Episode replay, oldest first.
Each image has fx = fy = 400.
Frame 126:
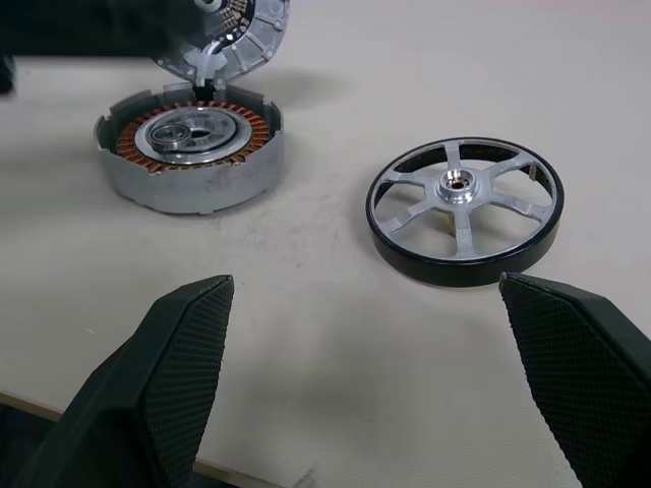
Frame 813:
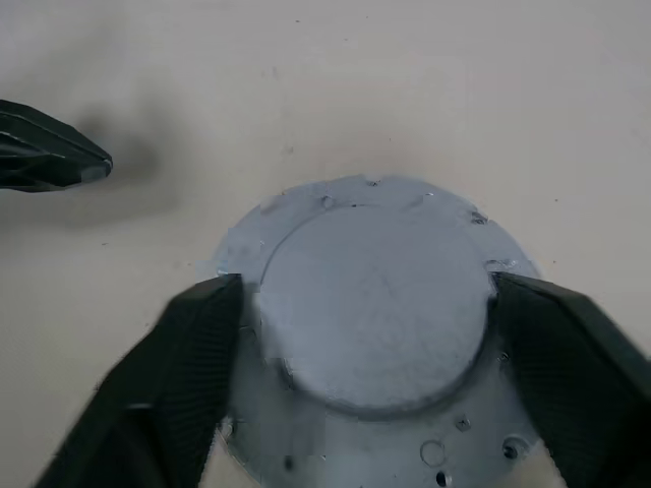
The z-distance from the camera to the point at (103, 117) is 20 centimeters.
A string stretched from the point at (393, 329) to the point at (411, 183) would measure 5 centimeters.
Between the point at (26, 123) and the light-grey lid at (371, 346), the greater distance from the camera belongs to the point at (26, 123).
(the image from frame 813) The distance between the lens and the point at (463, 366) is 8 centimeters.
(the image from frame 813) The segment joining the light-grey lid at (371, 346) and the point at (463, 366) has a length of 2 centimeters.
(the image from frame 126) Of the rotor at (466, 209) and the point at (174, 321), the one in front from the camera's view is the point at (174, 321).
